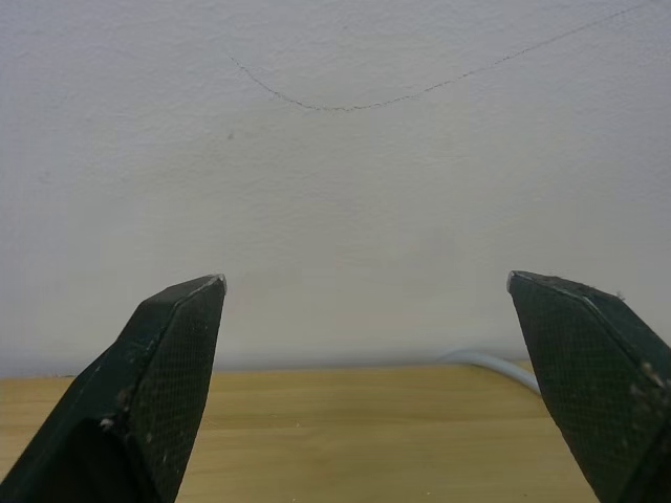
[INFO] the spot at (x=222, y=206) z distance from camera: 25 cm
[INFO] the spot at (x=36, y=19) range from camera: 18 cm
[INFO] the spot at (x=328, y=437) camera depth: 26 cm
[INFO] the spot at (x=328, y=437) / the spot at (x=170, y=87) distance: 22 cm
